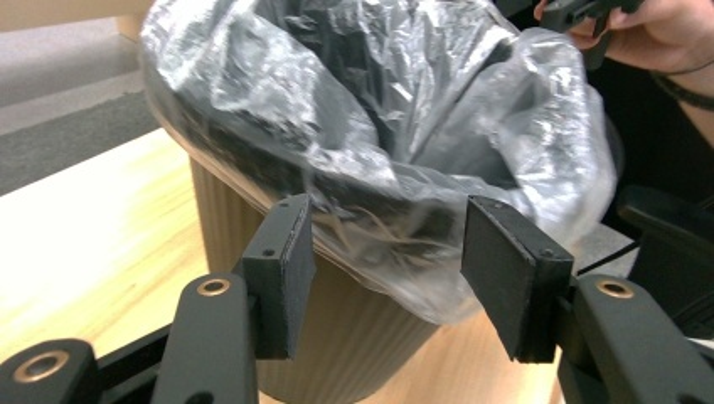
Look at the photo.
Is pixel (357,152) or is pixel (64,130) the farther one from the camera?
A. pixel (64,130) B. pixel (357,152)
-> A.
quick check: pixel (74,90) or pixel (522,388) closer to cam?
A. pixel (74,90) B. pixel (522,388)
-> B.
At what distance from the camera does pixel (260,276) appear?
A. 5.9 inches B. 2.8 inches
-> B.
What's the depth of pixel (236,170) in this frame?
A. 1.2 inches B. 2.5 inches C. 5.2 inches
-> C.
